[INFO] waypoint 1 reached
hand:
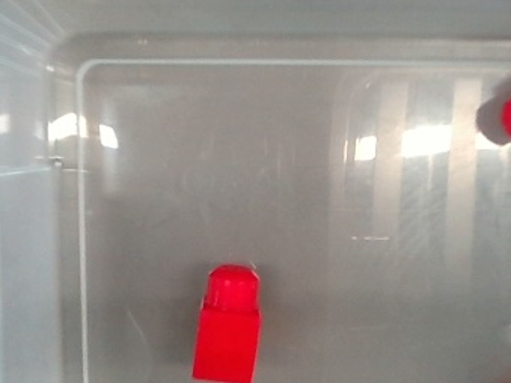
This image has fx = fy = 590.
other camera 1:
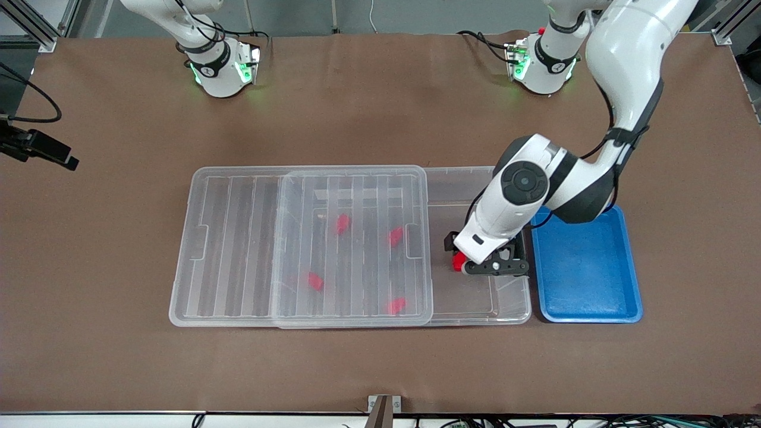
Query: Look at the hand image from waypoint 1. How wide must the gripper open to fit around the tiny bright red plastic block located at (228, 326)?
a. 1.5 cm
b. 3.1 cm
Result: b
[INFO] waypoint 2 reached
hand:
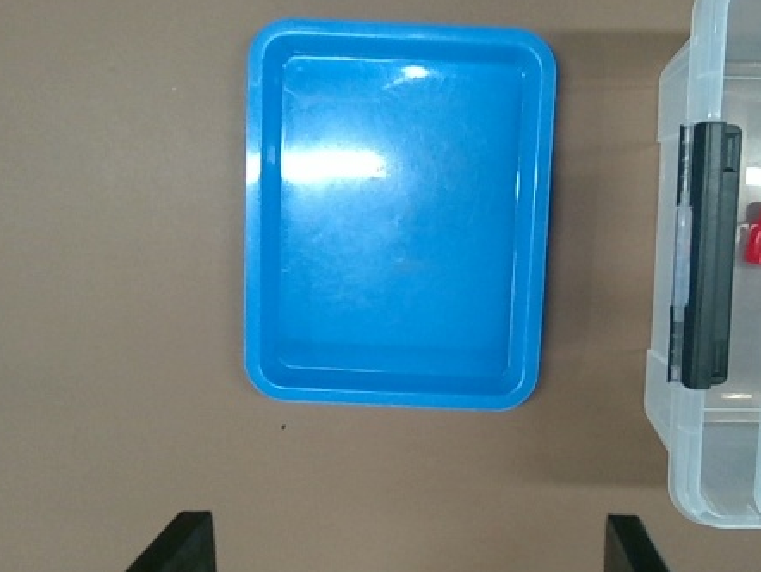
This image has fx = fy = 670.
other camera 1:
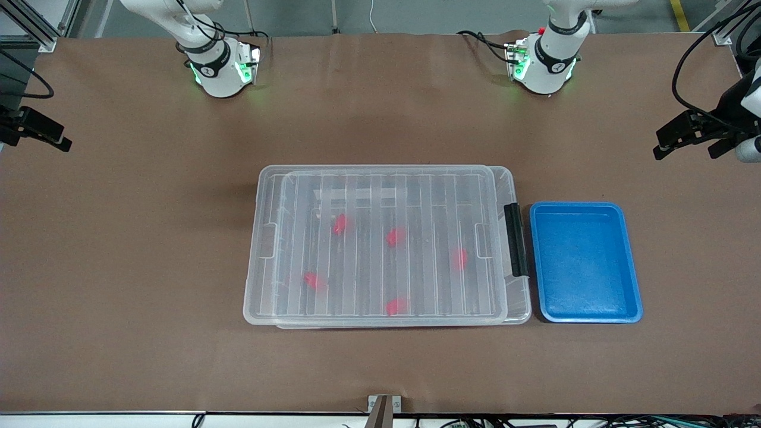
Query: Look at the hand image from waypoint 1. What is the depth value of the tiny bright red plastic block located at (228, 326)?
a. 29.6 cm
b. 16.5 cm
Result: a
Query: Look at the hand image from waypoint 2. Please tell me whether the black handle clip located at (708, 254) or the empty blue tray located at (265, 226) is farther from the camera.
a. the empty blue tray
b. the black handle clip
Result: a
